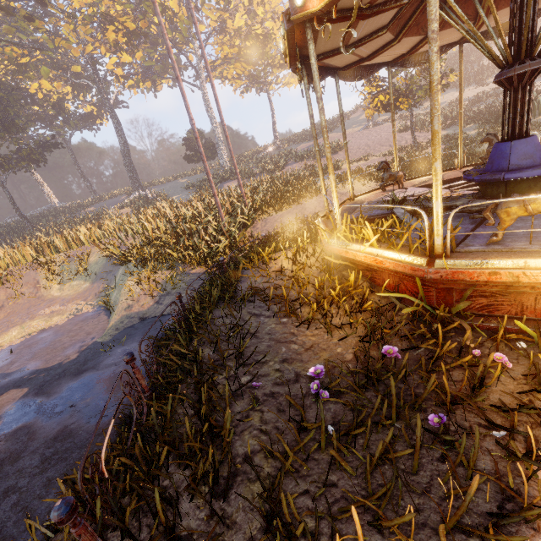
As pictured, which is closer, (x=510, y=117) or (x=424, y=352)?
(x=424, y=352)

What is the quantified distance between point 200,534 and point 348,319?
3.24 meters

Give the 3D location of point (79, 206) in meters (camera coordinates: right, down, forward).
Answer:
(-31.21, -10.40, 44.09)

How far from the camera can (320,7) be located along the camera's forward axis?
3.29 meters

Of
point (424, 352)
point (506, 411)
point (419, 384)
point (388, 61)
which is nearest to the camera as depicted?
point (506, 411)

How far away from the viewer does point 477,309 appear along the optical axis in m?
3.60

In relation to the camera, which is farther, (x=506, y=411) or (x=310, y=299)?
(x=310, y=299)

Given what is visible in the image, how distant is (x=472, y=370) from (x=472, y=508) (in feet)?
4.70

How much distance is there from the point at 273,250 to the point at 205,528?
6.37 m

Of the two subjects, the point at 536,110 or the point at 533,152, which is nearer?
the point at 533,152

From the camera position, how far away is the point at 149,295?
9.07 meters

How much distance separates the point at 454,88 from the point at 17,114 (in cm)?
5089

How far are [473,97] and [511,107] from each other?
2981cm

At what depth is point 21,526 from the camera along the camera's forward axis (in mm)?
3479

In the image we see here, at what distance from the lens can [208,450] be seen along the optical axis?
9.08 feet

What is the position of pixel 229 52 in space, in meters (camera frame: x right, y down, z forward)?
(-5.36, -28.47, 35.38)

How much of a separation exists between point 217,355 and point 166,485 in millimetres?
1760

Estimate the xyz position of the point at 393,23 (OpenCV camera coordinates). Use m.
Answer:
(2.31, -4.65, 5.09)

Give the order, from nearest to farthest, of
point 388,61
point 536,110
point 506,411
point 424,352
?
point 506,411, point 424,352, point 388,61, point 536,110

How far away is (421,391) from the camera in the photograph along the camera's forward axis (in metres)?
2.96

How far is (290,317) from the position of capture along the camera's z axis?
4.84 metres

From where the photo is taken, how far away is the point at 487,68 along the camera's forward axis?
3161 cm

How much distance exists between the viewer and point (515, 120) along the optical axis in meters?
4.99
